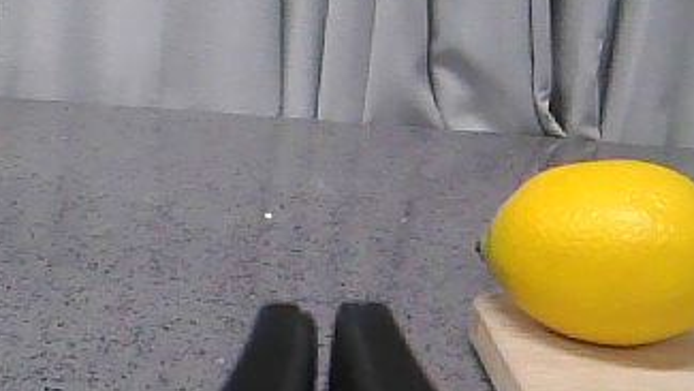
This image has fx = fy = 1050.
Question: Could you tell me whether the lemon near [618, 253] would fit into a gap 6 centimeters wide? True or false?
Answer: False

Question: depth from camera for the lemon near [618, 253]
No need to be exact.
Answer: 36 centimeters

